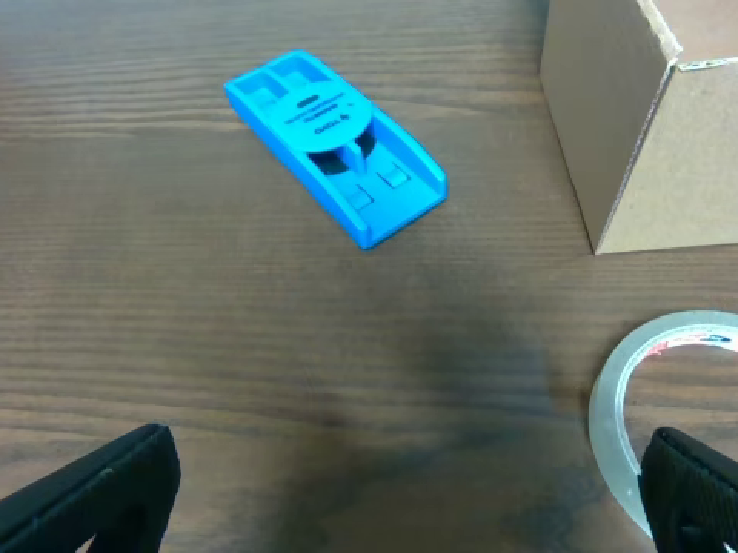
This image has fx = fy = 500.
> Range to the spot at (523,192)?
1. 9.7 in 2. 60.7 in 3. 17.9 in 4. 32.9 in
1
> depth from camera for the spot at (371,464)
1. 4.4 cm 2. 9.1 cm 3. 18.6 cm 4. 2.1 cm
3
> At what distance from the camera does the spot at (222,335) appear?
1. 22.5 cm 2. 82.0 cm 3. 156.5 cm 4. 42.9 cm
1
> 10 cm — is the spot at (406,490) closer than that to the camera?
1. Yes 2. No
2
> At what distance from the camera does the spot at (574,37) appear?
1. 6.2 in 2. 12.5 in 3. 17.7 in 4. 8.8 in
4
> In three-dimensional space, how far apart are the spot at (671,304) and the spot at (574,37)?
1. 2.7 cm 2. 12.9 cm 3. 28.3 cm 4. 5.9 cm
2
